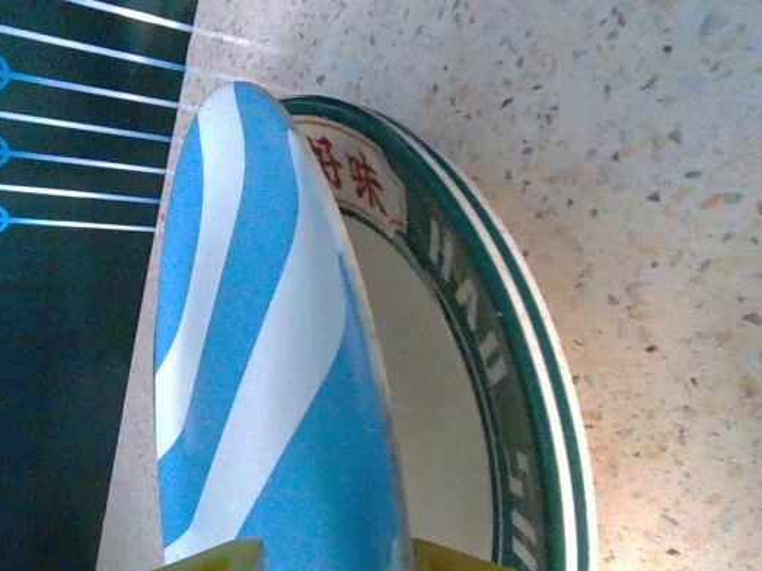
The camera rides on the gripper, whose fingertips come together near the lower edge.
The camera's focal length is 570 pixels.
To line the tool tip up with the green-rimmed plate seen at 499,423, do you move up or down in the image?
=> Up
Along the approach axis only, how far from the fingertips to the green-rimmed plate seen at 499,423?
=> 21 mm
Side offset from my fingertips to the green-rimmed plate seen at 499,423?
=> Right 32 mm
